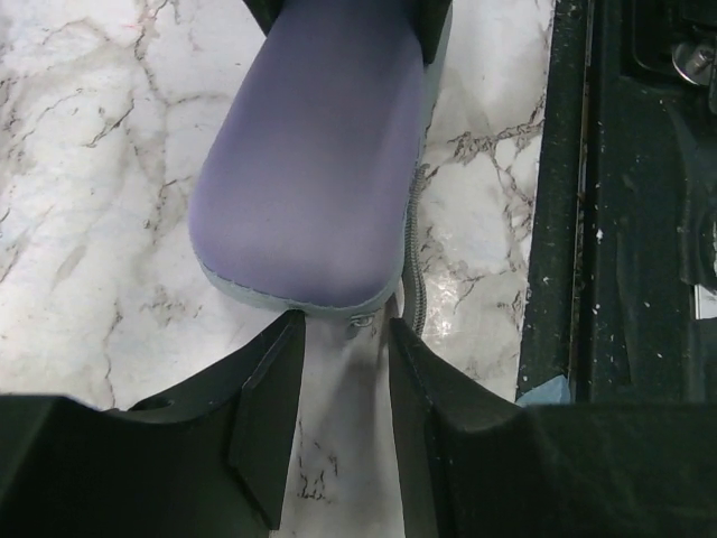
Q: Am I right that the point at 416,475 is closer to the camera than the point at 347,396, or not? True or false?
A: True.
Q: What's the depth to the point at 404,42? Tell me briefly.
A: It's 15.4 centimetres away.
Q: Between the point at 543,84 and the point at 288,46, which is further from where the shot was taken? Tell me briefly.
A: The point at 543,84, by depth.
Q: How far from the camera would you say the point at 576,279 is? Tell me briefly.
A: Roughly 20.0 centimetres from the viewpoint.
Q: Find the distance between the point at 576,279 and the point at 543,84. Tell me briefly.
A: Straight line: 10.2 centimetres.
Q: What distance is the point at 421,59 from the camera at? Tell me briefly.
A: Its depth is about 16.3 centimetres.
Q: Give me the direct distance from the point at 421,59 to the point at 416,475. Tell me briefly.
A: Close to 14.4 centimetres.
